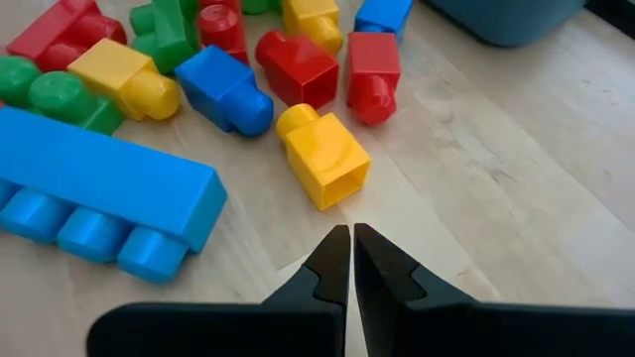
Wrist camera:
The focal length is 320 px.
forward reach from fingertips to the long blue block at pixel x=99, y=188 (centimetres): 5
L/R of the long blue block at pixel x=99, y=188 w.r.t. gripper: left
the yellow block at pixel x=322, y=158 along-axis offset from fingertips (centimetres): 6
